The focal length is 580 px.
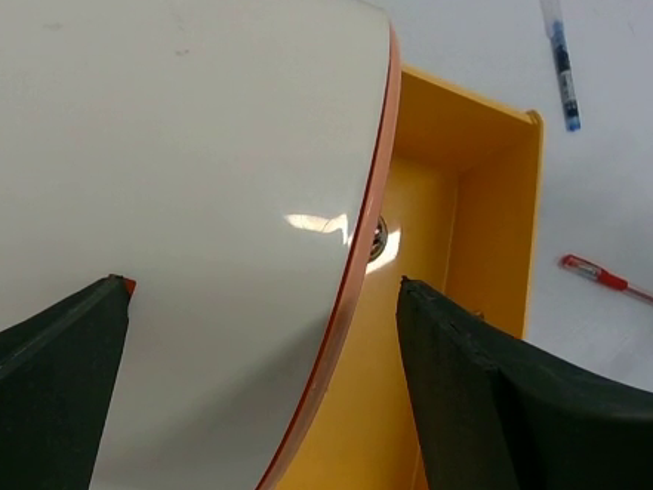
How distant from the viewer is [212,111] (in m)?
0.149

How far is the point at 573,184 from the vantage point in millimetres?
541

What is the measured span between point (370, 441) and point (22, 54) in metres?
0.346

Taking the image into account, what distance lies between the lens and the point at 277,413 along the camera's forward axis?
161mm

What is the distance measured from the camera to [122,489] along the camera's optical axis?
0.517 ft

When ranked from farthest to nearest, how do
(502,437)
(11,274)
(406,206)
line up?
(406,206)
(11,274)
(502,437)

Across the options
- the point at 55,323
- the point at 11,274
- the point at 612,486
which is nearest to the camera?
the point at 612,486

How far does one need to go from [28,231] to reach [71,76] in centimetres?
4.0

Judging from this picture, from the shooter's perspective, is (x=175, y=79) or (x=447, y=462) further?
(x=175, y=79)

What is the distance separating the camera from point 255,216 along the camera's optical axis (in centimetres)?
14.9

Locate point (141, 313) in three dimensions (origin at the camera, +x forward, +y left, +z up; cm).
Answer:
(14.4, 4.7, -1.7)

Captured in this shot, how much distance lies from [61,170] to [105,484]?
0.086m

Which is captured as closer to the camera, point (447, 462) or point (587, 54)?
point (447, 462)

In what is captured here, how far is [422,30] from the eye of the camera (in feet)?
1.691

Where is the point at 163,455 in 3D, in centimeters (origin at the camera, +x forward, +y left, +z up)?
(15.5, 4.4, -5.6)

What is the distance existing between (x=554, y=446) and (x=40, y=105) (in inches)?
5.07

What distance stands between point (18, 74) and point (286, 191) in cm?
7.2

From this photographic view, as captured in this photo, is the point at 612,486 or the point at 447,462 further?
the point at 447,462

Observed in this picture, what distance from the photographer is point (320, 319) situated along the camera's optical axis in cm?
15.7

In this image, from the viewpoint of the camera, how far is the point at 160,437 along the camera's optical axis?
0.500ft

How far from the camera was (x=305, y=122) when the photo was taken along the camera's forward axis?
159 mm

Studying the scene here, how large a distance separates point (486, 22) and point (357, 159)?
0.448 metres

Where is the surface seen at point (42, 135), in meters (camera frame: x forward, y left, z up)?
(0.134, 0.069, 0.026)
